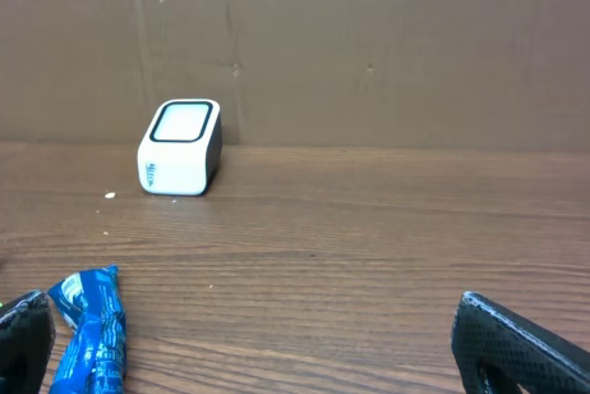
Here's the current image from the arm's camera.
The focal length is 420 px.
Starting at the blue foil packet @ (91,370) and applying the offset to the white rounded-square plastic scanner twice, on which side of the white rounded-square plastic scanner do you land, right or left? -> right
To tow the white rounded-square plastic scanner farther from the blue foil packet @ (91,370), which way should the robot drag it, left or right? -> right
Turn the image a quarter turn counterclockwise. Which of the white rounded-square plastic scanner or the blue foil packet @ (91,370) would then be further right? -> the blue foil packet
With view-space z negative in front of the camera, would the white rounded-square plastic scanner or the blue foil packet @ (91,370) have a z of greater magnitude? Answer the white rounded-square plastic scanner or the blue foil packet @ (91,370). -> the white rounded-square plastic scanner
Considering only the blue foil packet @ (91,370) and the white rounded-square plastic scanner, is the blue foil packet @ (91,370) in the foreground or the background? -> the foreground
